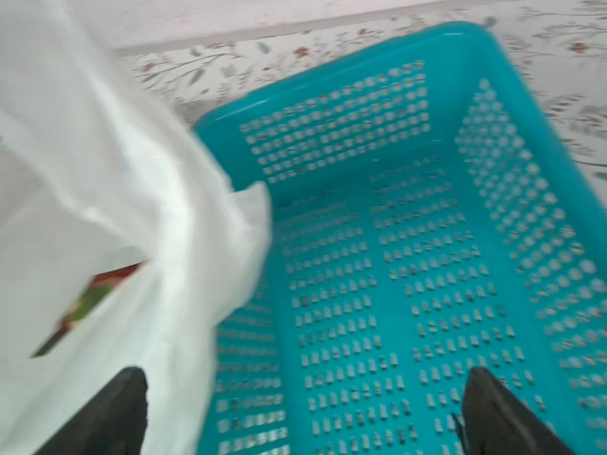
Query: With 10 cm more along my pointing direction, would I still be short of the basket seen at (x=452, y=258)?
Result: Yes.
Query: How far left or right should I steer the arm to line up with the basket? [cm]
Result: Right by 12.8 cm.
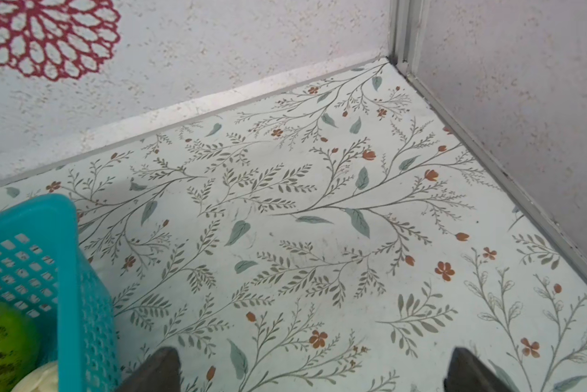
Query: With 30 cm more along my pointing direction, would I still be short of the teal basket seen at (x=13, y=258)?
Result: No.
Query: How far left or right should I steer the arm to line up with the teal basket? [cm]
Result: Left by 24.7 cm.
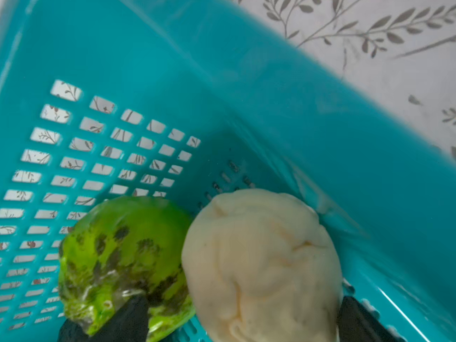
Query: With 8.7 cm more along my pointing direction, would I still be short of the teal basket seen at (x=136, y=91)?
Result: No.
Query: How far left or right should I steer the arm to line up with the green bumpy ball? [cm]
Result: Left by 5.6 cm.
